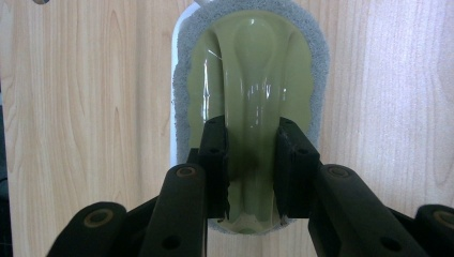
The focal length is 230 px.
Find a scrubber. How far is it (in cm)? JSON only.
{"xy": [251, 70], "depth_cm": 9.2}
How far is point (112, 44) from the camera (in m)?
0.23
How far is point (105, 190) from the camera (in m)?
0.26
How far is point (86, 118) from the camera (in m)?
0.26
